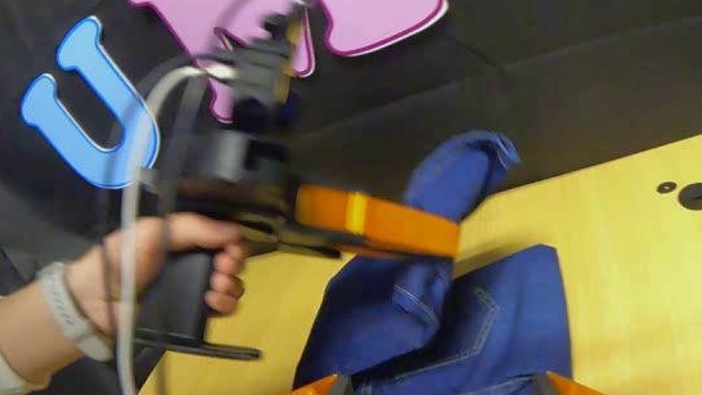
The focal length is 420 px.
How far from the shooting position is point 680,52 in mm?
354

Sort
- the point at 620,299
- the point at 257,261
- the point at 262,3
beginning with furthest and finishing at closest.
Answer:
the point at 257,261 > the point at 262,3 > the point at 620,299

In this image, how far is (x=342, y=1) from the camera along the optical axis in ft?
1.465

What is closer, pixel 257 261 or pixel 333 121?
pixel 333 121

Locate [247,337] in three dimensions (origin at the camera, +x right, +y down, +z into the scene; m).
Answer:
(-0.188, 0.272, 0.664)

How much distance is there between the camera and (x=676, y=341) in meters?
0.251

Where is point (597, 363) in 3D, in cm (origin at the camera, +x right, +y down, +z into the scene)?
(21.1, 17.0, 28.8)

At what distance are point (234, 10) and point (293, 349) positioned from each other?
54.6 cm

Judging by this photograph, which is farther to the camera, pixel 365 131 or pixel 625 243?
pixel 365 131

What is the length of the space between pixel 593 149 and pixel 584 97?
97 mm

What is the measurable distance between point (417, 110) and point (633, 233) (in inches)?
12.73

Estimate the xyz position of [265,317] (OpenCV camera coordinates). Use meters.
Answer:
(-0.157, 0.235, 0.688)

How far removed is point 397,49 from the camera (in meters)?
0.472

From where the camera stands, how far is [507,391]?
0.292 meters

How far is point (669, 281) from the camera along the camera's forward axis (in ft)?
0.997

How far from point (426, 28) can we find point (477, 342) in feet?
1.315

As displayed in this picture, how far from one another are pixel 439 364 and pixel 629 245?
256 millimetres

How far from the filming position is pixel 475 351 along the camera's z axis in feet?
1.184

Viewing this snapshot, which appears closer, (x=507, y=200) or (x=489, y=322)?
(x=489, y=322)

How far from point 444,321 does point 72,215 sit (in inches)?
31.41

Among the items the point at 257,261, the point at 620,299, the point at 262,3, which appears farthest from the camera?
the point at 257,261

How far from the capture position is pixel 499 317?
1.229 ft

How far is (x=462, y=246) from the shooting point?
21.61 inches
